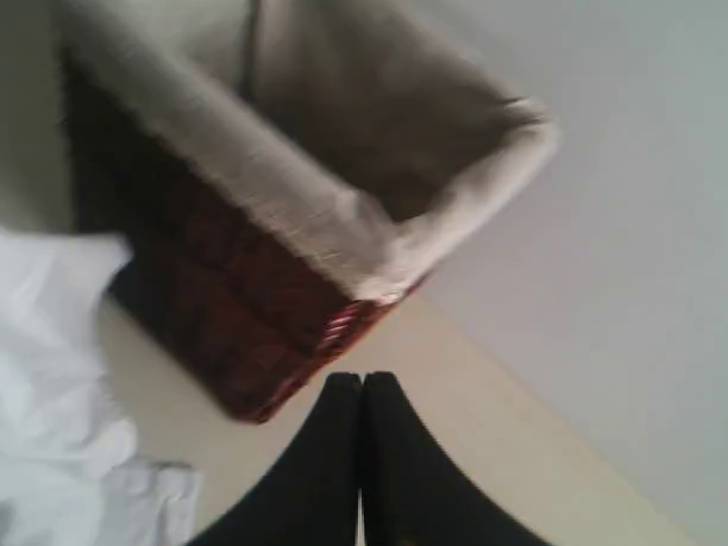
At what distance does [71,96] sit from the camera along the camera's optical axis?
42.0cm

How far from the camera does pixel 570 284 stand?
61.8 centimetres

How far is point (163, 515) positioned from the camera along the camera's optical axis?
525mm

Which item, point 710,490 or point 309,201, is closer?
point 309,201

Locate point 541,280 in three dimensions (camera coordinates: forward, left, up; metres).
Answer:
(0.636, -0.192, -0.008)

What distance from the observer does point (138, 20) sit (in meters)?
0.34

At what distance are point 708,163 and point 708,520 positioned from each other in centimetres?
44.1

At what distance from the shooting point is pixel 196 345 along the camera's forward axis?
1.760 feet

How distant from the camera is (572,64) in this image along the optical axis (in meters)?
0.49

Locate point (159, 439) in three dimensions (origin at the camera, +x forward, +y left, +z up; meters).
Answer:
(0.558, 0.191, -0.156)

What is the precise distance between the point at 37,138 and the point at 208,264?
41.1 cm

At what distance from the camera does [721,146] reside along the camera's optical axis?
0.46 meters

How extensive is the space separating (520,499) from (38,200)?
24.71 inches

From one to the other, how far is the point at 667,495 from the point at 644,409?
0.425ft

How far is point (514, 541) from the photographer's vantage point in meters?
0.07

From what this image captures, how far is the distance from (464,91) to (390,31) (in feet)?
0.27

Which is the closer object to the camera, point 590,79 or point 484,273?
point 590,79

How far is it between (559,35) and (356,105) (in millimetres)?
189

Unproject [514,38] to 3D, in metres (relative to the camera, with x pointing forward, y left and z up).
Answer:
(0.505, -0.130, 0.203)

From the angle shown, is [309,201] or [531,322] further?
[531,322]

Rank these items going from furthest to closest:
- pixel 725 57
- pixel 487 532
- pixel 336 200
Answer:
1. pixel 725 57
2. pixel 336 200
3. pixel 487 532

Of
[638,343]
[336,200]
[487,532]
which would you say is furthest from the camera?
[638,343]

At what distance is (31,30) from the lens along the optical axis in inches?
30.99
